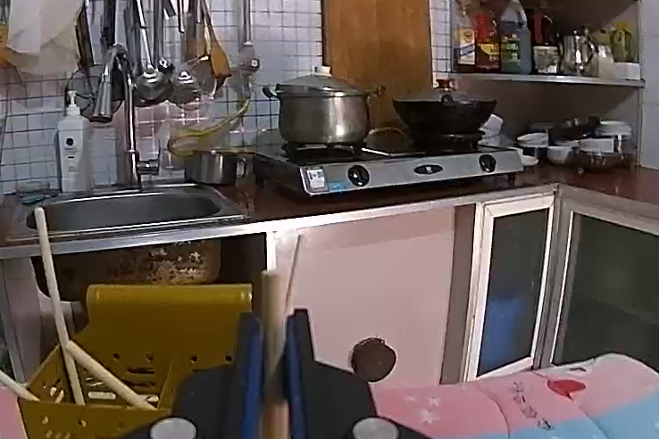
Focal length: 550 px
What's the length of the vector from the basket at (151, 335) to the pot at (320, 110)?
110.2 centimeters

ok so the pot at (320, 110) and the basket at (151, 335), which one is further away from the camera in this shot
the pot

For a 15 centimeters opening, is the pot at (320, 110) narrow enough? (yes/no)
no

